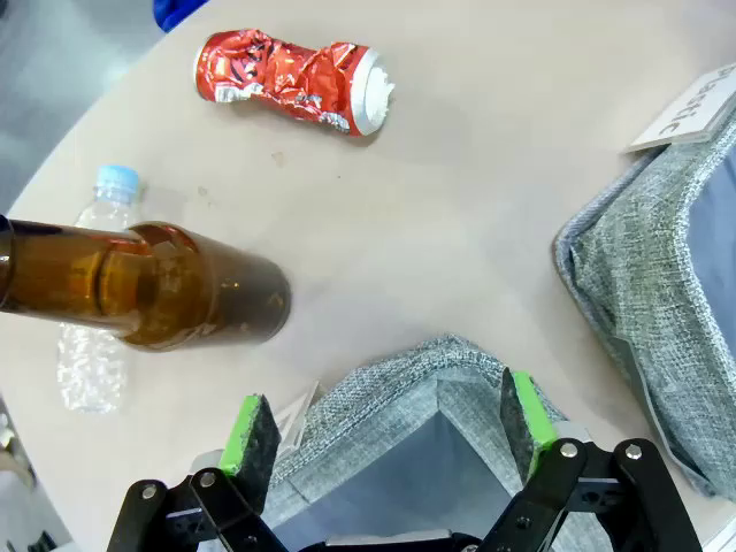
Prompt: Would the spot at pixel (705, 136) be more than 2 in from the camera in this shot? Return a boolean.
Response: True

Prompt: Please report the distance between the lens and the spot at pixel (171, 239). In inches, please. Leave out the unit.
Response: 5.9

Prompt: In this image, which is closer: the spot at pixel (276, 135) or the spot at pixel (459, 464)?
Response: spot at pixel (459, 464)

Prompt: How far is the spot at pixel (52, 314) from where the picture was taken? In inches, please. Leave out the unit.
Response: 4.3

